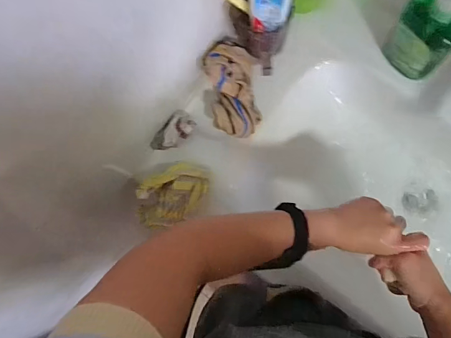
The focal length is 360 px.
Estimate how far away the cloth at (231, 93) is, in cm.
53.8
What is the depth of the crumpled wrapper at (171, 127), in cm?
55.6
